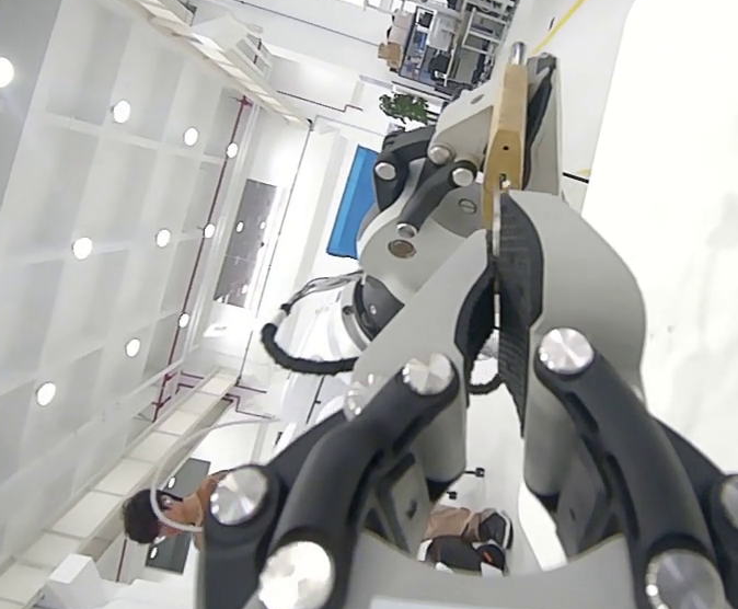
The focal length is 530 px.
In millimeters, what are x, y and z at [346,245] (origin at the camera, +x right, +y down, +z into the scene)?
(-73, -269, 2394)

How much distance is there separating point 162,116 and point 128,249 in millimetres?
1400

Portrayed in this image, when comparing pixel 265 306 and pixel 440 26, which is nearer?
pixel 440 26

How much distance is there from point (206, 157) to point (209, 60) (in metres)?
1.184

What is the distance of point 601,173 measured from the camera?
19.83 inches

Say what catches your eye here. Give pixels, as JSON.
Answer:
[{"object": "brass lock", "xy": [515, 119]}]

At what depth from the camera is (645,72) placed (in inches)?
17.34

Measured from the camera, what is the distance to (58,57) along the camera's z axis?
415.9cm

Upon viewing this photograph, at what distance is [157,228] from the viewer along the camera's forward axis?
612.1 cm

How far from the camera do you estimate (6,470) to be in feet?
16.768

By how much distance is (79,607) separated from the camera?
4.865m

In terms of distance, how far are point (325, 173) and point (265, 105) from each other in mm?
1132

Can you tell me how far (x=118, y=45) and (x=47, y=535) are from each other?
432.9 cm

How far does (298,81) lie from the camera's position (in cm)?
652.6

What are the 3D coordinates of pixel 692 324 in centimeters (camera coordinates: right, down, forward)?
(21.3, 1.5, 31.6)

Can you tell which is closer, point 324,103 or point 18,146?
point 18,146

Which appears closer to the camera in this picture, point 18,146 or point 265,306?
point 18,146

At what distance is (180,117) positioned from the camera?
5959 mm
